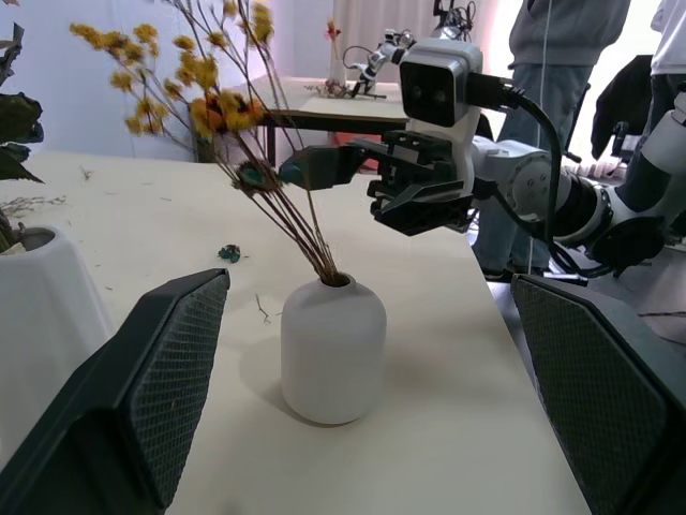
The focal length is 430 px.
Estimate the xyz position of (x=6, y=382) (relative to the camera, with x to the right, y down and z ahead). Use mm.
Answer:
(-186, 68, 230)

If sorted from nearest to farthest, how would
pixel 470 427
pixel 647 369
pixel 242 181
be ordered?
pixel 647 369, pixel 242 181, pixel 470 427

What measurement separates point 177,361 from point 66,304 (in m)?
0.19

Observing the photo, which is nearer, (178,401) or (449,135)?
(178,401)

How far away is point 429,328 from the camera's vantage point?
1.305 ft

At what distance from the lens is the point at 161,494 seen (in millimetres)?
67

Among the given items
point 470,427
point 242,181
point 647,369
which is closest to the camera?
point 647,369

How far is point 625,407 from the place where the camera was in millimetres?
63

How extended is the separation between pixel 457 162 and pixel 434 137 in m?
0.02

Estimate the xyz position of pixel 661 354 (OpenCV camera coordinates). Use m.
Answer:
(0.048, 0.014, 0.063)

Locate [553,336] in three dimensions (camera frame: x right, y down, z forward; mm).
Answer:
(42, 15, 84)

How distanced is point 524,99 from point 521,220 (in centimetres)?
14.2

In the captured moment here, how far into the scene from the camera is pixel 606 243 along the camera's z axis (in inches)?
15.12

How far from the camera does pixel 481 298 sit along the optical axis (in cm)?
45.2

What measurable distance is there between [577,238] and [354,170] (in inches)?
9.17

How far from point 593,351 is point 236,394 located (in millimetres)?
280

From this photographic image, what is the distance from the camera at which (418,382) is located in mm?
333

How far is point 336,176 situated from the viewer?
274 mm

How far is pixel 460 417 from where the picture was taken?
30.2 centimetres

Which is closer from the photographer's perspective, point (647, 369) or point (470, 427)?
point (647, 369)

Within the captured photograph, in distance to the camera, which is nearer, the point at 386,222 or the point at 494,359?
the point at 386,222

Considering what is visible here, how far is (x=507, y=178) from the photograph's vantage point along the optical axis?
1.137 ft

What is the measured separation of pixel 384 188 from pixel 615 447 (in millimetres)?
240
